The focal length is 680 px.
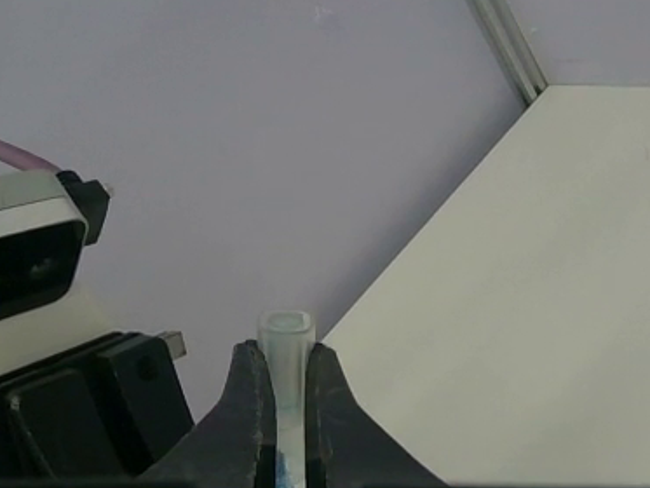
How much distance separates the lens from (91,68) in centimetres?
65.2

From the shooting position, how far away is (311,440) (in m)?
0.09

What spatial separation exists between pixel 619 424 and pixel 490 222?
0.31m

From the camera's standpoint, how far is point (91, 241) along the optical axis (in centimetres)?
20.7

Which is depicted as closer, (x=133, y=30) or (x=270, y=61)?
(x=133, y=30)

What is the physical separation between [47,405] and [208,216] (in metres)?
0.56

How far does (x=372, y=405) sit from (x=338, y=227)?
23.7 centimetres

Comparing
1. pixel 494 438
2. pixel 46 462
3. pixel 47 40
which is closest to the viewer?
pixel 46 462

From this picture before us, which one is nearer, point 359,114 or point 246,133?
point 246,133

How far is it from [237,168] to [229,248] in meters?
0.09

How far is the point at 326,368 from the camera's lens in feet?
0.41

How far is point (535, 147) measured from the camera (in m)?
0.84

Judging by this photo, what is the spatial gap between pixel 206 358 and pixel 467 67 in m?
0.49

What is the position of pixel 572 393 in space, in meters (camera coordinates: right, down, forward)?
(0.206, 0.125, 0.571)

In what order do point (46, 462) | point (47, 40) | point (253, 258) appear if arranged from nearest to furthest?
point (46, 462) → point (47, 40) → point (253, 258)

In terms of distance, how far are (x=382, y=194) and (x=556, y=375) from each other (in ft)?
1.12

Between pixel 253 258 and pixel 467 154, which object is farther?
pixel 467 154

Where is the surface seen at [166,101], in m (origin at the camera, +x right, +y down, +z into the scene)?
(-0.162, -0.144, 0.696)

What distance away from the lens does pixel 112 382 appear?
0.670 feet

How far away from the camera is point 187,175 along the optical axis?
0.72m

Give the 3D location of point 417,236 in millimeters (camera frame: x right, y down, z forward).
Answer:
(113, -9, 851)

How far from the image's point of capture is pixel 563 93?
890mm

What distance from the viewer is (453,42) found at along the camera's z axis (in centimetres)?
86.3
